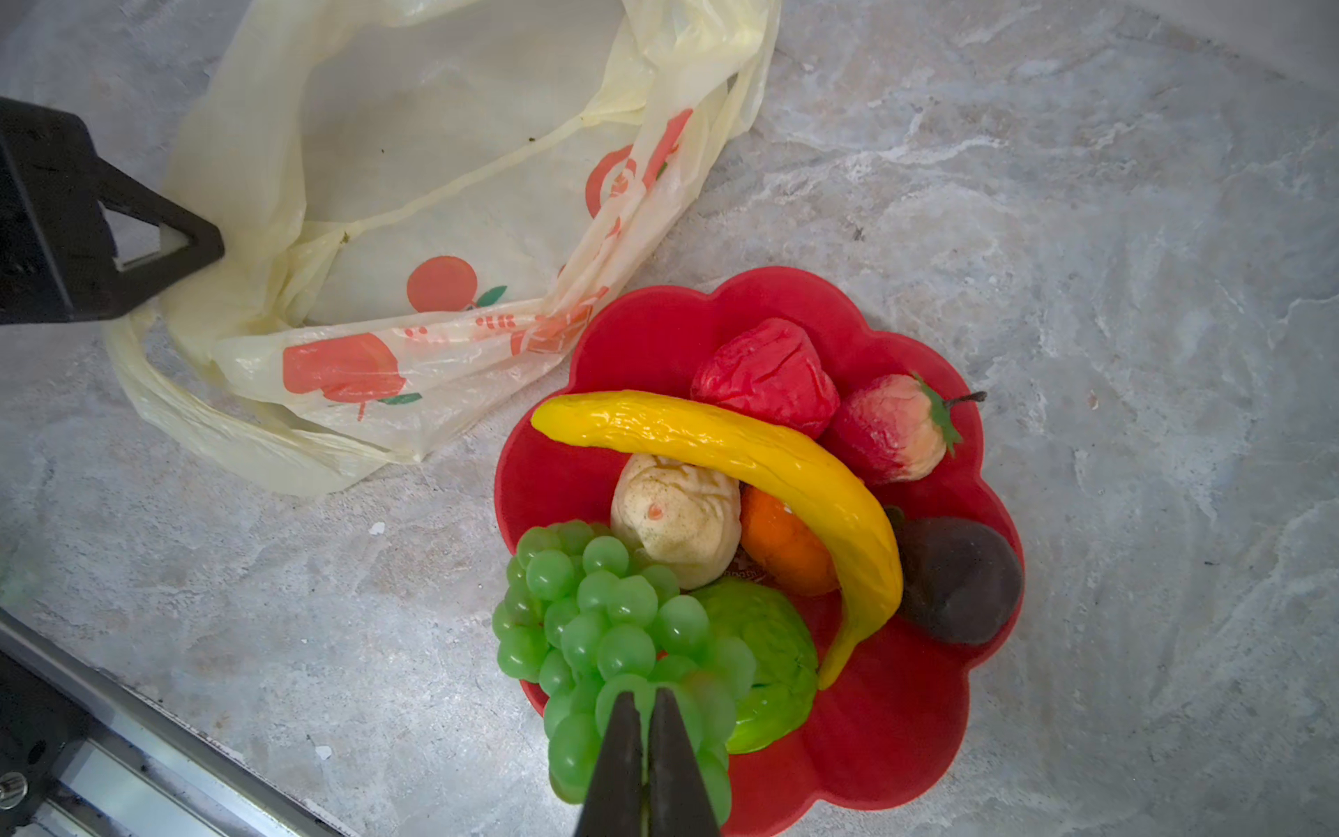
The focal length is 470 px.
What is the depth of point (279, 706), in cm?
25.5
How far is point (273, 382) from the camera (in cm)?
23.1
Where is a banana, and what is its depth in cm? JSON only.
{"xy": [762, 457], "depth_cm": 19.7}
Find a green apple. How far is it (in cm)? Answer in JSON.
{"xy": [774, 652], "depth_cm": 20.6}
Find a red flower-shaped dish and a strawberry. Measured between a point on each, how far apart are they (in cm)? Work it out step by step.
Red flower-shaped dish: pixel (890, 725), depth ≈ 22.6 cm
Strawberry: pixel (890, 427), depth ≈ 22.5 cm
Offset across the image ≈ 13.4 cm
Depth offset = 22.6 − 22.5 = 0.1 cm
Straight-line distance = √(offset across the image² + depth offset²) = √(13.4² + 0.1²) = 13.4 cm
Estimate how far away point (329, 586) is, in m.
0.268
